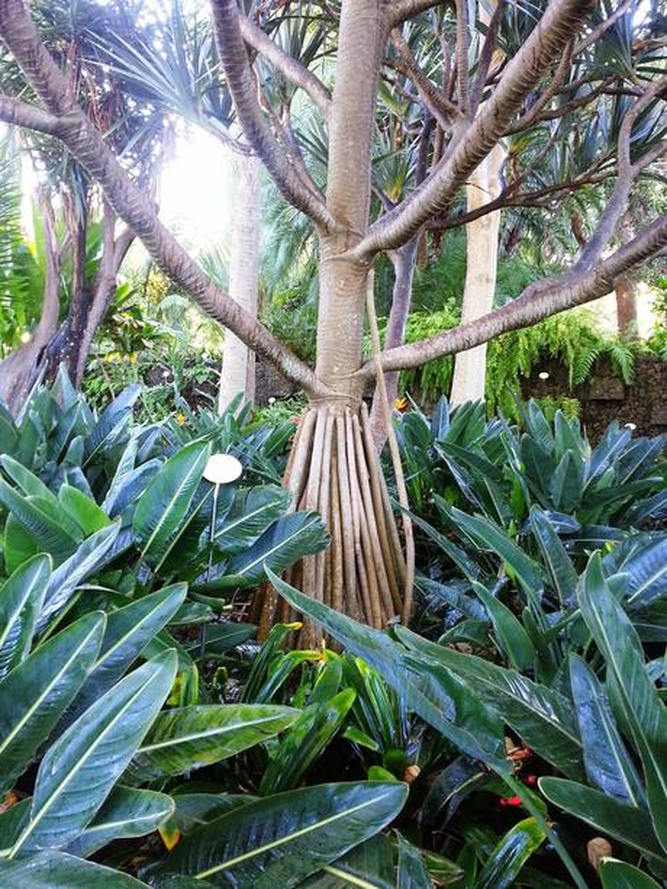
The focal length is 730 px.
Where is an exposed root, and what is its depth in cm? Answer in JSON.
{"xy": [348, 521], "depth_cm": 287.4}
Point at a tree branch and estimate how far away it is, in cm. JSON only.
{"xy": [286, 64], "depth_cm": 325.3}
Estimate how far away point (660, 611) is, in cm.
241.9
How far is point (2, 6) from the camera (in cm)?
229.9
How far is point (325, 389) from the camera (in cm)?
298.7
